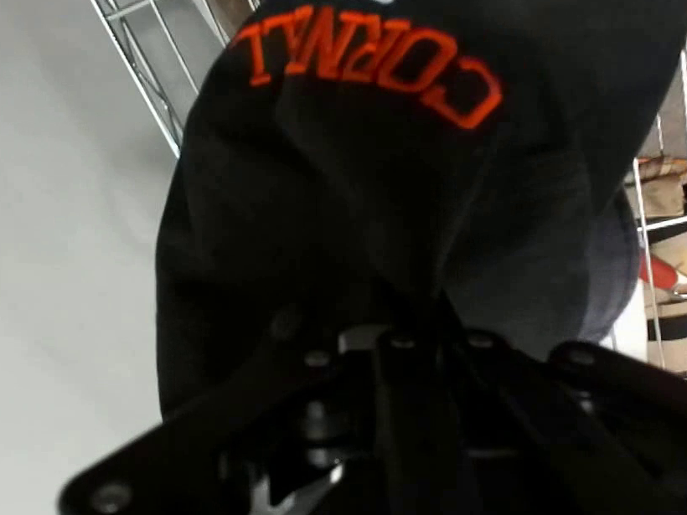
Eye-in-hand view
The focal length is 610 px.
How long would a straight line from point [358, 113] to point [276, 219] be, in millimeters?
Best guess: 34 mm.
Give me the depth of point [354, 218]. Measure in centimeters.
It's about 15.3 cm away.
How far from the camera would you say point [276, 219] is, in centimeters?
Estimated at 16.0 cm.
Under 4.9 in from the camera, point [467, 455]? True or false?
True
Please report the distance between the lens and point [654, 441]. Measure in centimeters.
Roughly 11.2 cm from the viewpoint.
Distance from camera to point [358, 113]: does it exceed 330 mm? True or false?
False
